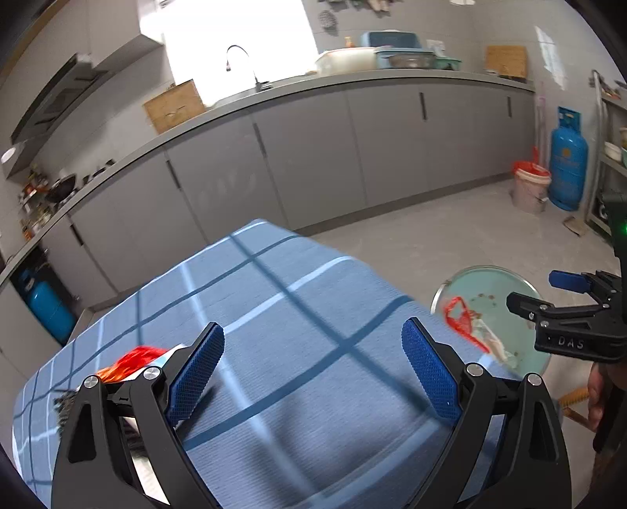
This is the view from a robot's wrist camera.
**How far off is point 403,454 from whoever took this picture in m? Roughly is fine.**
It's 0.12 m away.

**How far off is point 457,351 from whoever took this picture in m? Roughly is fine.**
It's 0.16 m away.

**How far off is point 275,449 from whoever took this picture in m? Roughly is fine.**
It's 0.14 m away.

**How far off is point 137,324 from whoever took this picture in m? Roughly is fine.**
It's 0.29 m away.

**How far off is point 427,305 from whoever took this picture in m? Roughly is fine.**
It's 0.78 m away.

